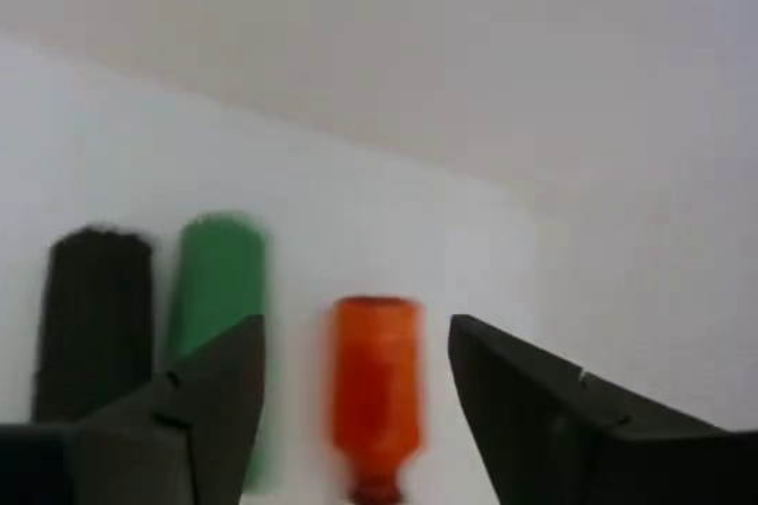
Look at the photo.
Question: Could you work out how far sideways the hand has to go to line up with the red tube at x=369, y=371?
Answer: Right: 1.4 centimetres

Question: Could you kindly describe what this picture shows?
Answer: A blurry close-up shows a black object, a green object and a translucent orange-red bottle-shaped object on a white surface, with two dark gripper fingers reaching in from below.

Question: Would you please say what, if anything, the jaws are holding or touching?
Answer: Nothing that can be clearly seen

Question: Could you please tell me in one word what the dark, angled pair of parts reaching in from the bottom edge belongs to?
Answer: Gripper

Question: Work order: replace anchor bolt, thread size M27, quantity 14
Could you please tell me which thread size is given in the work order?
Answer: M27

